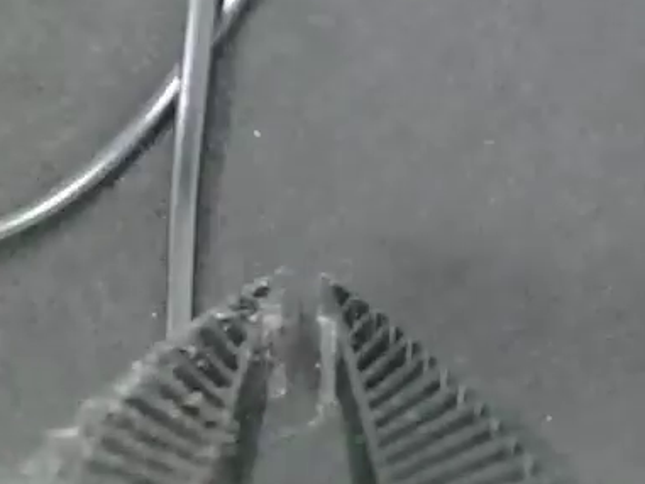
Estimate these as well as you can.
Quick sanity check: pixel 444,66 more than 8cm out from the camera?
yep
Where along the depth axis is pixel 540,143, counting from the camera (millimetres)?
Roughly 154mm.
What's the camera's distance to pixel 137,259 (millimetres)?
About 153mm.
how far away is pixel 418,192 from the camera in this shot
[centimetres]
Close to 15.5cm.
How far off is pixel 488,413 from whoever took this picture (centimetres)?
It's about 9.5cm away.
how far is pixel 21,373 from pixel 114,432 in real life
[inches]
Looks like 2.8in.
